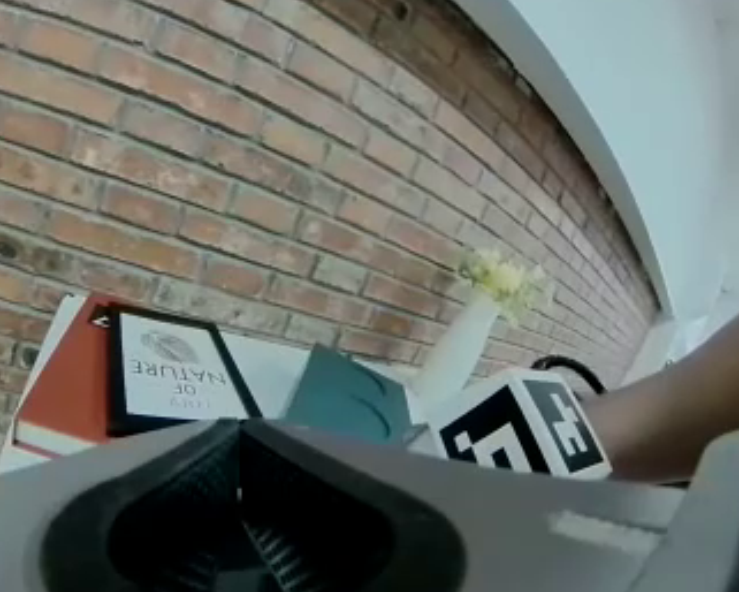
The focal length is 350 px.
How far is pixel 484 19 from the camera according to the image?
0.532 metres

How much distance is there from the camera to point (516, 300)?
69.3 cm

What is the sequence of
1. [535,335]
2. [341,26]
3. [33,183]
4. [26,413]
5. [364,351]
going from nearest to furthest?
[26,413], [33,183], [341,26], [364,351], [535,335]

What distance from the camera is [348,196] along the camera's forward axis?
58.8cm

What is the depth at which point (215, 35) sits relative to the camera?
0.361m

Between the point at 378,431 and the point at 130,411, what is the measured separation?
26.2 cm

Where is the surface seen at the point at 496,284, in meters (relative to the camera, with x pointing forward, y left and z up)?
(0.691, -0.238, 0.019)

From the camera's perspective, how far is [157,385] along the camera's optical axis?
0.930ft

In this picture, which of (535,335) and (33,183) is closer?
(33,183)

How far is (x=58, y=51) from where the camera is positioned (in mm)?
247

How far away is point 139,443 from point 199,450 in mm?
16

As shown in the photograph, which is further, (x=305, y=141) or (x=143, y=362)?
(x=305, y=141)

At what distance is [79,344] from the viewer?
0.865 ft

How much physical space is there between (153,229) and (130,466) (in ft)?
1.496

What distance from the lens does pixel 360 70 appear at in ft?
1.666

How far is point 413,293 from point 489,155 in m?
0.338

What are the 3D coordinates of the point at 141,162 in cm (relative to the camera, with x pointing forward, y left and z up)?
(37.2, 29.4, 18.1)

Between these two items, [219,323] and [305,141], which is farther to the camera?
[219,323]

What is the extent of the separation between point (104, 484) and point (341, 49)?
0.597 metres

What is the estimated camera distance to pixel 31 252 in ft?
1.056

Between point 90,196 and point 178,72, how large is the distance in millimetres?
213

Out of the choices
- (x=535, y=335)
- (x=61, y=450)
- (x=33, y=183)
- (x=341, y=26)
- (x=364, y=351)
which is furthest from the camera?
(x=535, y=335)

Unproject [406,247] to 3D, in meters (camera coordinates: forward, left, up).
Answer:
(0.712, -0.074, 0.094)
